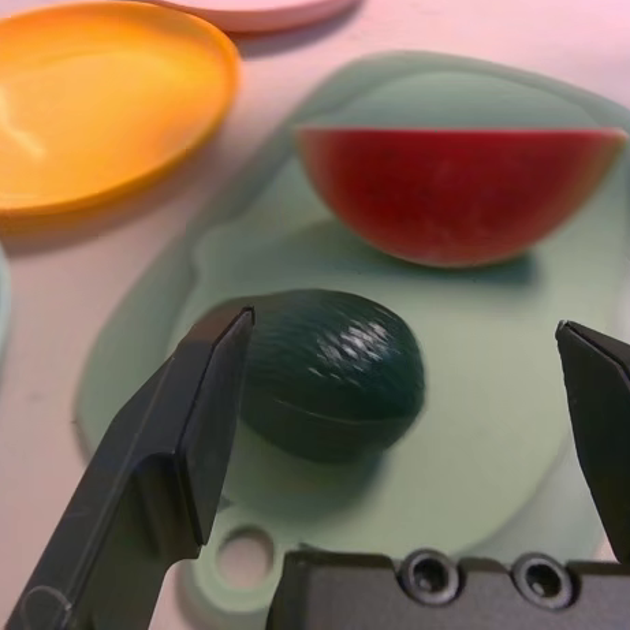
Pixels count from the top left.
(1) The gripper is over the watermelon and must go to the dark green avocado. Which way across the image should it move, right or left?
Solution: left
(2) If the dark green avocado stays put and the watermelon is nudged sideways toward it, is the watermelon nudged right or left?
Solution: left
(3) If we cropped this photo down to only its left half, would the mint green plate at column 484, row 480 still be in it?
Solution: no
